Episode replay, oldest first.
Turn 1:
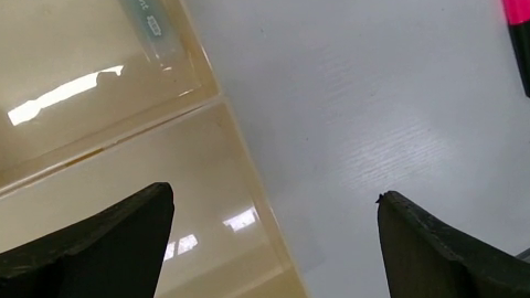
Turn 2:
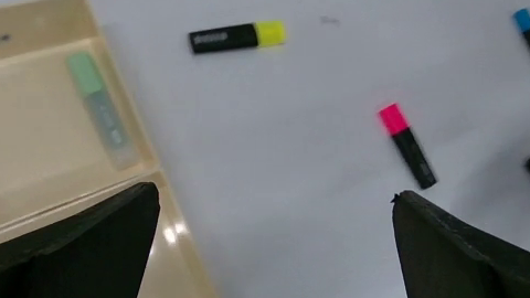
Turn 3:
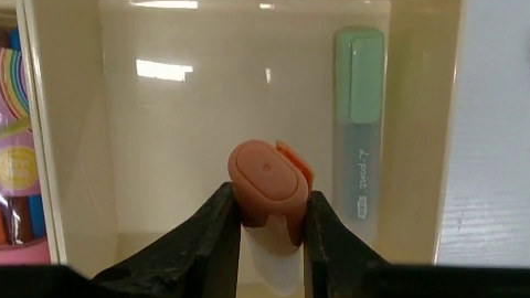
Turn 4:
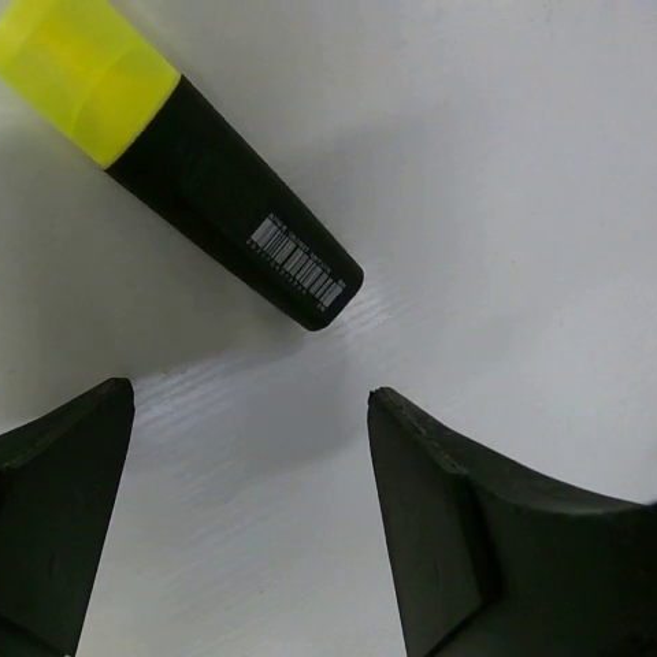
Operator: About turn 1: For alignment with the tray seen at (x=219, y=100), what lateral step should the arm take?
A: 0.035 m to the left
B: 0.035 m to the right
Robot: A
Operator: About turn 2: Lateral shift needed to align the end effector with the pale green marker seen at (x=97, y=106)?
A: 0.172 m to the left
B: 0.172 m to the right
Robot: A
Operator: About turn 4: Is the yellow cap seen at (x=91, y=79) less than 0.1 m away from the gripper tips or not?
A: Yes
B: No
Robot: A
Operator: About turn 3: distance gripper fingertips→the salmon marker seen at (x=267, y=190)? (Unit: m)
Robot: 0.019 m.
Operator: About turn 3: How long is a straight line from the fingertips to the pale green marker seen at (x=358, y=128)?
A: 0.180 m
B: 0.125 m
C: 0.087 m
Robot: C
